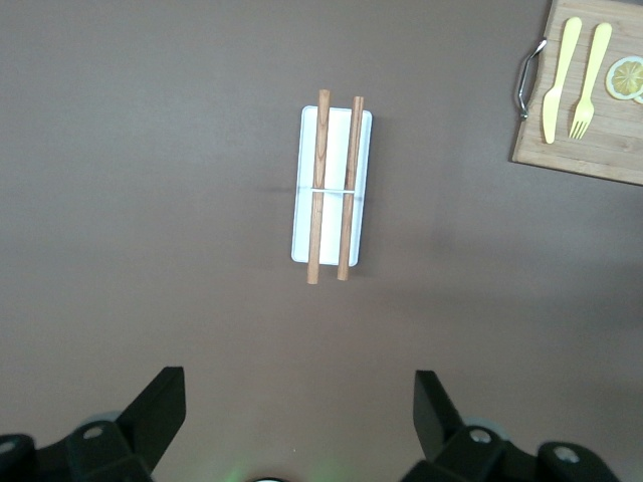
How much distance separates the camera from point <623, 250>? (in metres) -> 0.621 metres.
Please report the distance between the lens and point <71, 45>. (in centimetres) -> 58.0 centimetres.
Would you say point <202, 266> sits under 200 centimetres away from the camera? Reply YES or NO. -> YES.
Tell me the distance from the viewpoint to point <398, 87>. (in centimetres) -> 58.5 centimetres.
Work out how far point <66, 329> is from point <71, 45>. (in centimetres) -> 45.4 centimetres.
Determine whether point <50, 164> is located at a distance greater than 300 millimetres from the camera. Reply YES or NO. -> YES.
